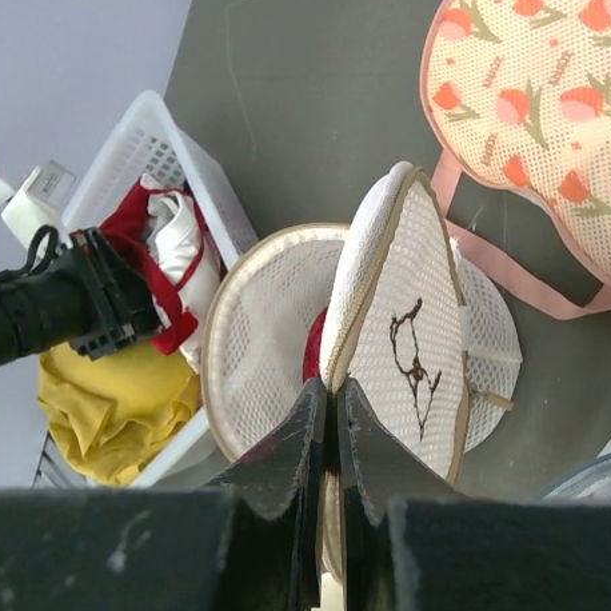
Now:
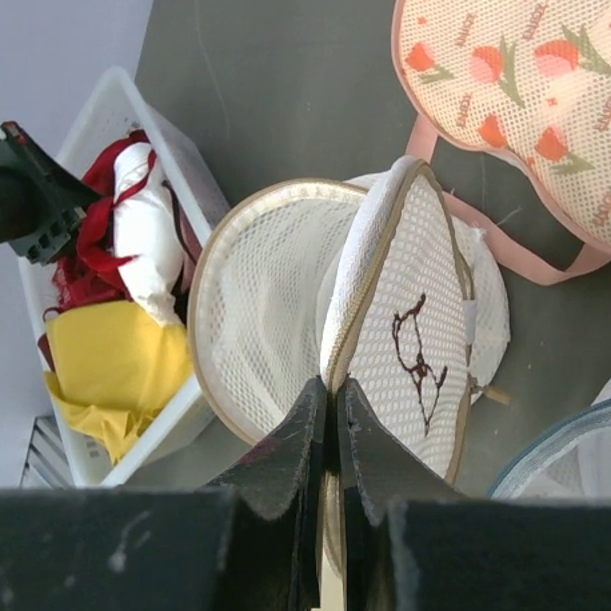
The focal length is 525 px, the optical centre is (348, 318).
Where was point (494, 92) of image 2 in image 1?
[519, 134]
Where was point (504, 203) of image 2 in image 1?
[525, 239]
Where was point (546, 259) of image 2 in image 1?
[564, 294]
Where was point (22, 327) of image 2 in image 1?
hidden
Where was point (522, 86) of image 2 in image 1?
[547, 129]
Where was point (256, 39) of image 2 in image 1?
[285, 68]
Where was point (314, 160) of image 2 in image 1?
[338, 188]
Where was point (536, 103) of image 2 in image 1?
[560, 146]
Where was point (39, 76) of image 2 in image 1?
[72, 95]
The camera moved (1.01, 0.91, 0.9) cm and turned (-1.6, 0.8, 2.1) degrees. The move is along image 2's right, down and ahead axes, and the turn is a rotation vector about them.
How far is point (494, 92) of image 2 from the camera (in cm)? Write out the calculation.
Match in image 1: (519, 134)
Lens distortion: small
With the camera's turn undone = (519, 134) rotated by (1.6, -0.8, -2.1) degrees = (506, 112)
Parallax in y = 112 − 92 = 20 px
Pixels from centre = 112 − 318 = -206 px
Depth = (focal length × move down − pixels from centre × move ahead) ÷ parallax = (525 × 0.91 − (-206) × 0.9) ÷ 20 = (477.75 − (-185.4)) ÷ 20 = 663.15 ÷ 20 = 33.2 cm
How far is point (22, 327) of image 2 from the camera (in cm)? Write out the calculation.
Match in image 1: hidden, so can't triangulate
Depth by eye ≈ 71.7 cm
